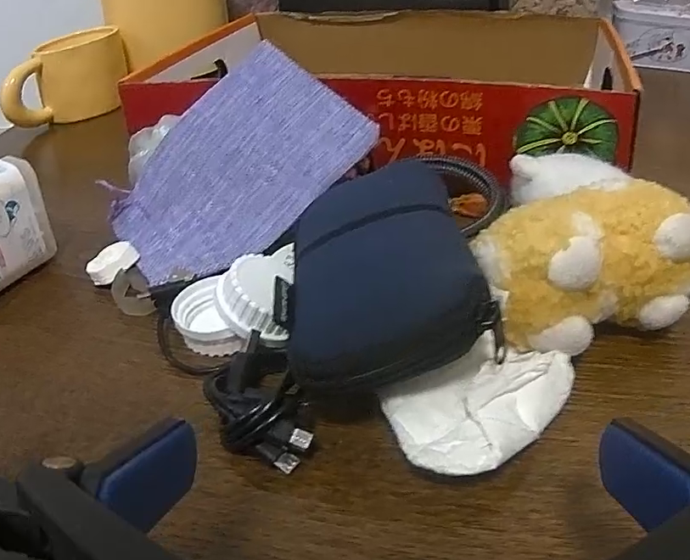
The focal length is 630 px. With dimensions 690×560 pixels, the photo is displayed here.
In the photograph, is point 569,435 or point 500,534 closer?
point 500,534

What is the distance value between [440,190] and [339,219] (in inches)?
1.83

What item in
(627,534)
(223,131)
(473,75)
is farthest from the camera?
(473,75)

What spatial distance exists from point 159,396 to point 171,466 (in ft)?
0.444

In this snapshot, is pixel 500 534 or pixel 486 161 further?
pixel 486 161

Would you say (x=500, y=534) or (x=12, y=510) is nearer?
(x=12, y=510)

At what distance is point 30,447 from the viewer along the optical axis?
0.229 meters

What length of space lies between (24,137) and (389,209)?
47.5 cm

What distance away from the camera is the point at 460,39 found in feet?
1.730

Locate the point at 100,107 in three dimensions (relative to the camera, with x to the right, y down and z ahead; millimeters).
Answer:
(-244, -168, 578)

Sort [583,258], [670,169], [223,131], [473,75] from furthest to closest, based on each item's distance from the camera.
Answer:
[473,75] > [670,169] > [223,131] > [583,258]

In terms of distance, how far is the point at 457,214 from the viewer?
34.4cm

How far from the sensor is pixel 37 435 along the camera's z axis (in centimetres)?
23.4

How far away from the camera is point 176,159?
1.124ft

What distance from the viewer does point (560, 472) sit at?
0.656ft

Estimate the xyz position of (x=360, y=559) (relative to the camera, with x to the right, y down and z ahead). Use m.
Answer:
(0.003, 0.086, 0.181)

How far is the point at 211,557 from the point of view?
185 mm

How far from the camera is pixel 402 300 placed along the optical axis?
20.0 centimetres

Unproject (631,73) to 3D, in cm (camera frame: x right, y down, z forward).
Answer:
(16.7, -12.2, 33.2)

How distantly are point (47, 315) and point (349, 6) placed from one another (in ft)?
1.770

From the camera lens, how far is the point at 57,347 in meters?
0.282

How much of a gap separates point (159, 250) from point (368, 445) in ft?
0.554

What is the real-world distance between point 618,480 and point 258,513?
12.2cm
